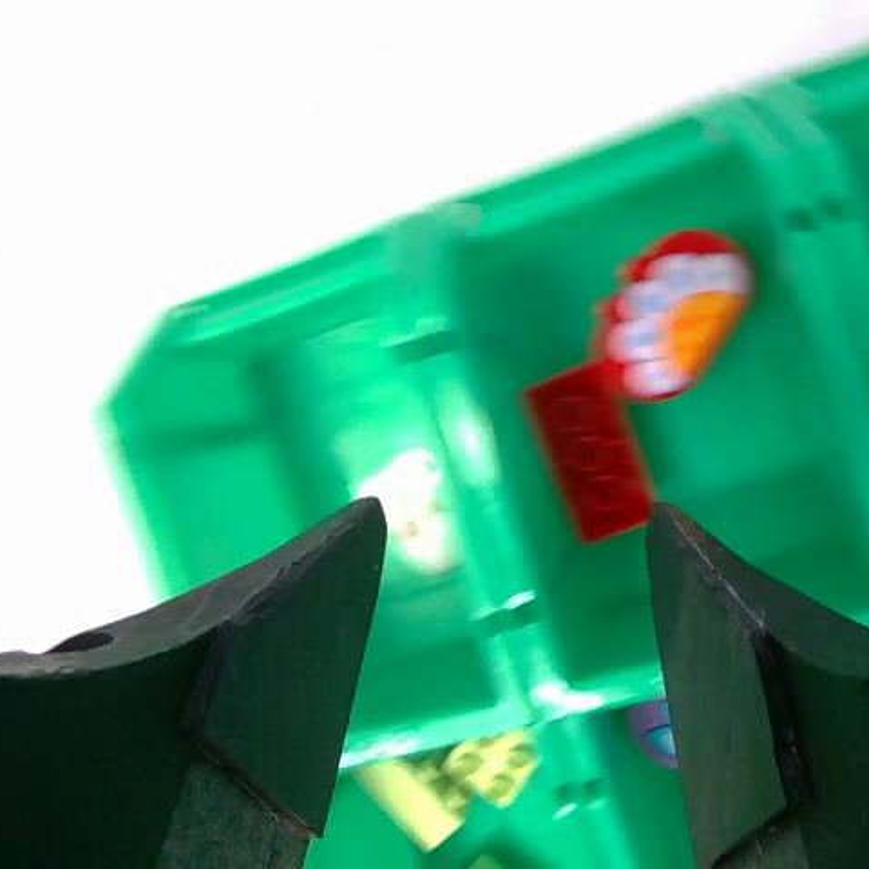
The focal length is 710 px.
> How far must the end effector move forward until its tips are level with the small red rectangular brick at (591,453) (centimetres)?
Approx. 8.4 cm
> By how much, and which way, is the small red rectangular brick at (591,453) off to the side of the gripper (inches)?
1.0 in right
